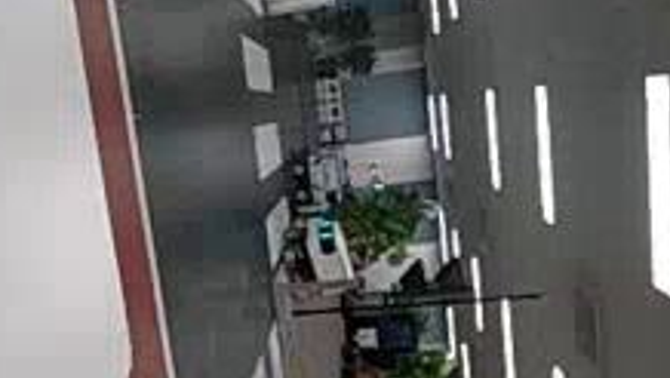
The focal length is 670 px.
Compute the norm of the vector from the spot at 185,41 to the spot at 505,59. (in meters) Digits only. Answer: 4.52
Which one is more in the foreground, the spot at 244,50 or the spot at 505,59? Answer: spot at 244,50
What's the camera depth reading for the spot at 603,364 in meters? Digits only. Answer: 5.51
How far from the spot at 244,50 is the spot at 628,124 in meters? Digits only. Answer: 3.65
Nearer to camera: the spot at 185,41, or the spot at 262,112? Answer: spot at 185,41
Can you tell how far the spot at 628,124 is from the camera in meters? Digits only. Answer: 4.58
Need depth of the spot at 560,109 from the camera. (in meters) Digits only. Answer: 5.99
